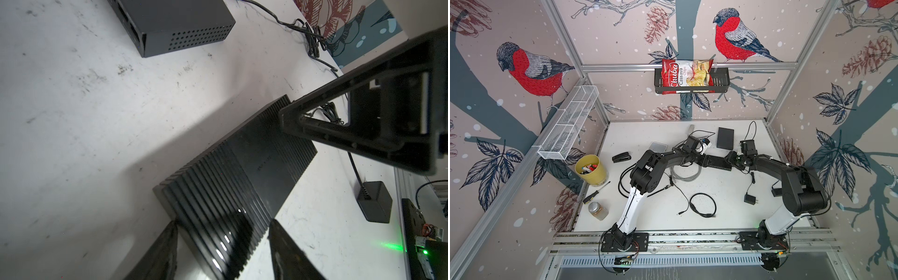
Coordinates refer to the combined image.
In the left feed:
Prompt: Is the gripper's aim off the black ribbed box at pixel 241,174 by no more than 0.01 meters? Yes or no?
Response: No.

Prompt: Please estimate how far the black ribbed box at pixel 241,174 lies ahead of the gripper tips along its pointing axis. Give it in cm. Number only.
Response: 2.4

